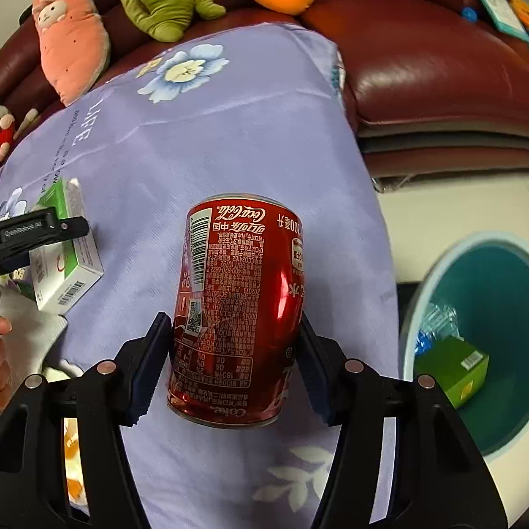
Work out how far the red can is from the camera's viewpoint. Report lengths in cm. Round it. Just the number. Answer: 10
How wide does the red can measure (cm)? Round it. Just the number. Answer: 5
